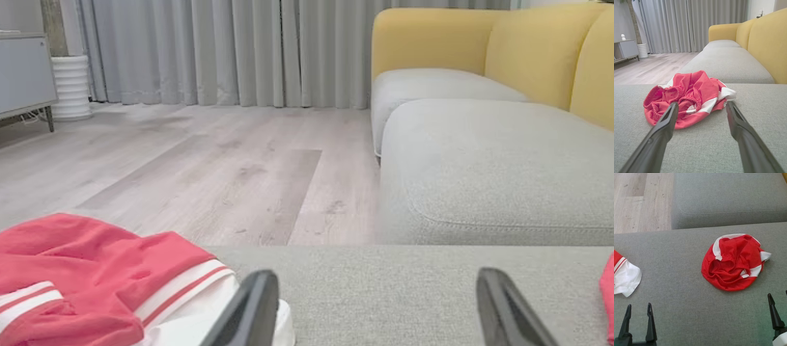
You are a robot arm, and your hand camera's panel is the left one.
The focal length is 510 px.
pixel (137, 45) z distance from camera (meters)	3.87
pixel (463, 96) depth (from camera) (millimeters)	1762
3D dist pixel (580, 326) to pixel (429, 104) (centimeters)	121
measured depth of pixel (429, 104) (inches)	58
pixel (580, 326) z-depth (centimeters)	30
